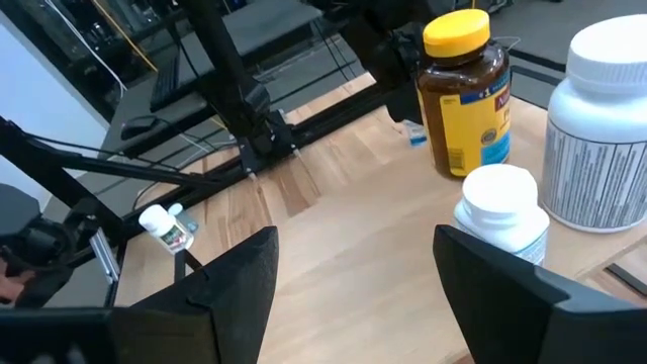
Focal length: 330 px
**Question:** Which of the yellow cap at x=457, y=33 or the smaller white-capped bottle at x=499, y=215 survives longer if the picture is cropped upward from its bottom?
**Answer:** the yellow cap

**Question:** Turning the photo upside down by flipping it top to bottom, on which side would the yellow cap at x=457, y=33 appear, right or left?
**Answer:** right

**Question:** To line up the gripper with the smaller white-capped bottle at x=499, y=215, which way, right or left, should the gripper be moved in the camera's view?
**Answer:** right

